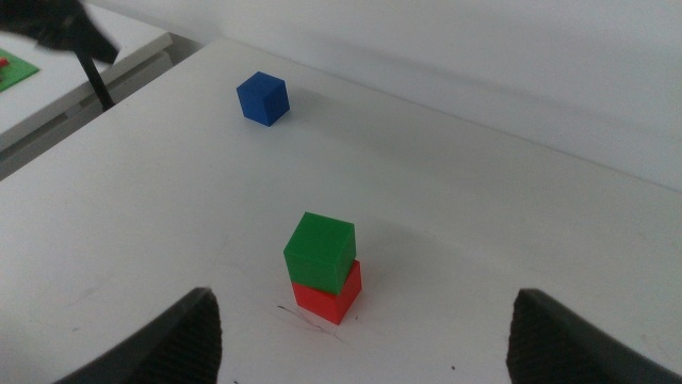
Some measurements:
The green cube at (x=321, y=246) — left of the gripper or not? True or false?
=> true
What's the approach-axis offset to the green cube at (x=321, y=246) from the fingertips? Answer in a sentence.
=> The along-axis distance from the fingertips to the green cube at (x=321, y=246) works out to 27.7 centimetres.
